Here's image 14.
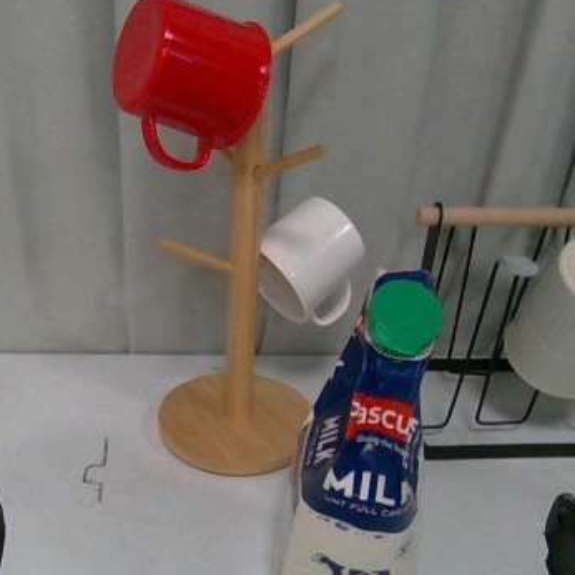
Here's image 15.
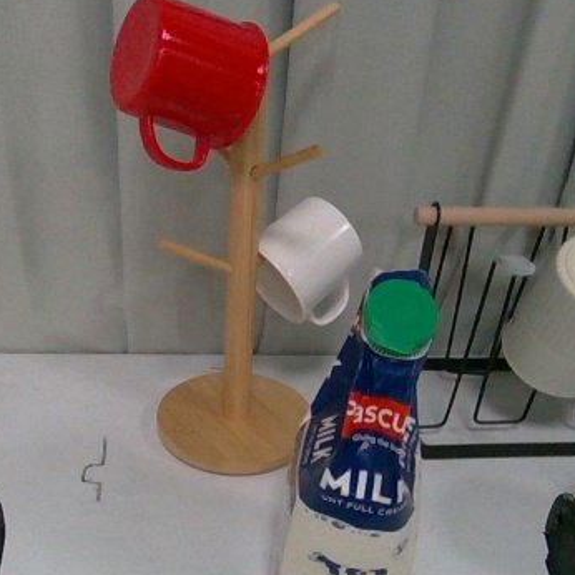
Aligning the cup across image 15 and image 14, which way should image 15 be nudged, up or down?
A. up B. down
A
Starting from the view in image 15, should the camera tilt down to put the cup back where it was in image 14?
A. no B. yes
B
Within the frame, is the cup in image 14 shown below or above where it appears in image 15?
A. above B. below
A
